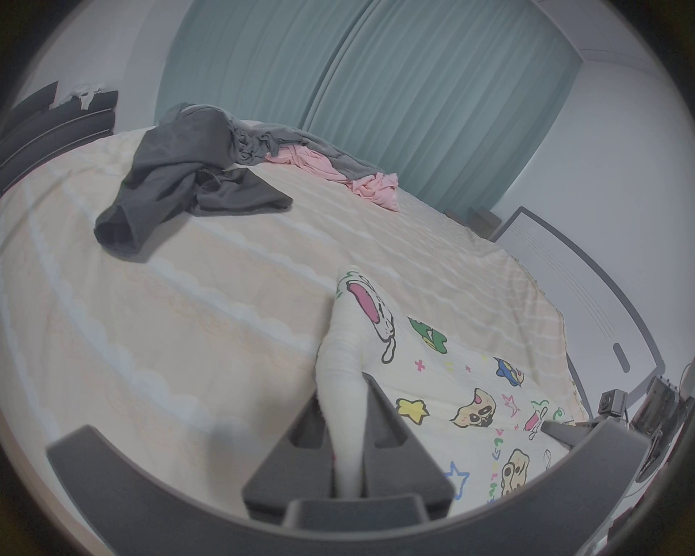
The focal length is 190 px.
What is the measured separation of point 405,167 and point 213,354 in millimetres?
1599

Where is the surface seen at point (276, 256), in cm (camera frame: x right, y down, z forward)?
(-7.6, -2.3, 19.6)

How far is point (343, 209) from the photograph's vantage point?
1.243 ft

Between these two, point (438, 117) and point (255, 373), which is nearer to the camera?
point (255, 373)

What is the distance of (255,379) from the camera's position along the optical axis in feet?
0.347

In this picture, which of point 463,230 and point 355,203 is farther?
point 463,230

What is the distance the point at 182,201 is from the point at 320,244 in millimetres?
178

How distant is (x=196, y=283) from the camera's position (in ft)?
0.420

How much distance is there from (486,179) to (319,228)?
5.862ft

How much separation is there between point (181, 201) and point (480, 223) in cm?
186.7

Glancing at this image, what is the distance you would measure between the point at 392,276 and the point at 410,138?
140.7cm

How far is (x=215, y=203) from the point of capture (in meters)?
0.189

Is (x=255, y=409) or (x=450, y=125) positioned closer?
(x=255, y=409)

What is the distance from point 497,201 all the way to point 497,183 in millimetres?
169

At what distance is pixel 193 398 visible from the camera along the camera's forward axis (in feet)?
0.258

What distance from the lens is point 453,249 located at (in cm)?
59.5

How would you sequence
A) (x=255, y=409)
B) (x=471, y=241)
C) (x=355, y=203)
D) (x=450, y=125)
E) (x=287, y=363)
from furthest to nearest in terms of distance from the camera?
1. (x=450, y=125)
2. (x=471, y=241)
3. (x=355, y=203)
4. (x=287, y=363)
5. (x=255, y=409)

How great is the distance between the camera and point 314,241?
0.247 m

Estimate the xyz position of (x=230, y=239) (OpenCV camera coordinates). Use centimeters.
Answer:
(-12.5, -4.2, 18.0)

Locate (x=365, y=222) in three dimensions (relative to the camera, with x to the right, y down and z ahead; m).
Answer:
(0.038, -0.114, 0.377)

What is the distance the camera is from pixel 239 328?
4.90 inches

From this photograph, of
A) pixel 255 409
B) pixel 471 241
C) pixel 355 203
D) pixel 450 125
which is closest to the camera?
pixel 255 409

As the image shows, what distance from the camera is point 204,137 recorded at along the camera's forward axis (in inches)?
7.13
